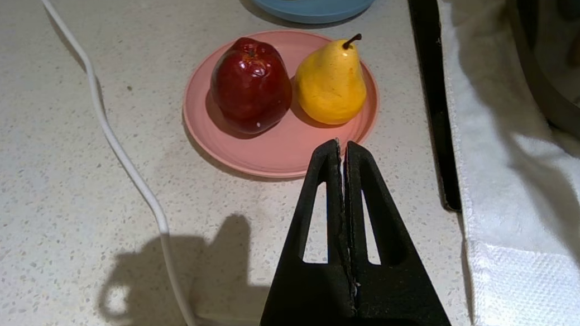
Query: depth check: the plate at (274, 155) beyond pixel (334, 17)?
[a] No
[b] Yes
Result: [a] No
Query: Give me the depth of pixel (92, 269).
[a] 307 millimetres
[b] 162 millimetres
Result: [a] 307 millimetres
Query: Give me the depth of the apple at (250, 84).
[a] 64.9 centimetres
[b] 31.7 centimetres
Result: [b] 31.7 centimetres
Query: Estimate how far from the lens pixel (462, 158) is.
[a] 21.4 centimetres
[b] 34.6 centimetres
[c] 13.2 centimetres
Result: [b] 34.6 centimetres
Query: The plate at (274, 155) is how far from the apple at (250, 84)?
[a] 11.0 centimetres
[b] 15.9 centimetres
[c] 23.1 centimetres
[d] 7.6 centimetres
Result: [d] 7.6 centimetres
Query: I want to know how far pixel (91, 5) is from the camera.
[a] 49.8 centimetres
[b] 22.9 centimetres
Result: [a] 49.8 centimetres
